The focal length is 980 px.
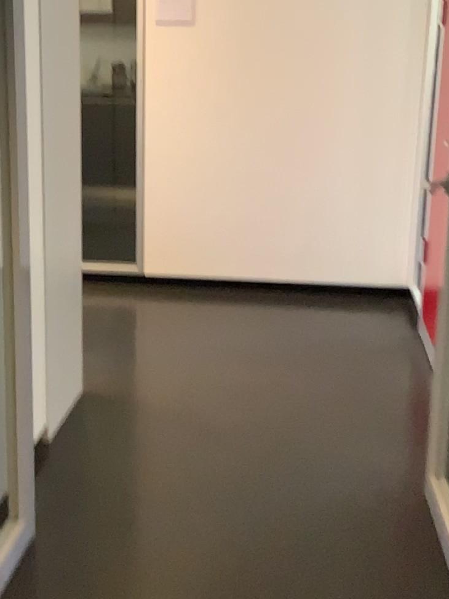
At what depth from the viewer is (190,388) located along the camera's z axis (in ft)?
13.4

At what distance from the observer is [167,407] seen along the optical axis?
12.8 ft

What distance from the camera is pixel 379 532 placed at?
3043 mm

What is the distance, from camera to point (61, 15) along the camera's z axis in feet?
11.1

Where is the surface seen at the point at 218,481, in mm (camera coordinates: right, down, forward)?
(-22, 604, 3312)

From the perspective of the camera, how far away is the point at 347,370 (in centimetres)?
435

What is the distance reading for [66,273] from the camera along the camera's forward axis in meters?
3.66

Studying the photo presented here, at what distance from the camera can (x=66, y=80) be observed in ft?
11.5

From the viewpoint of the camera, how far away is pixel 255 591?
8.90ft

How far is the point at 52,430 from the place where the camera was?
11.8 feet

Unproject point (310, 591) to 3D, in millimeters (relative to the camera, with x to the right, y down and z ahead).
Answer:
(231, 790, 2727)
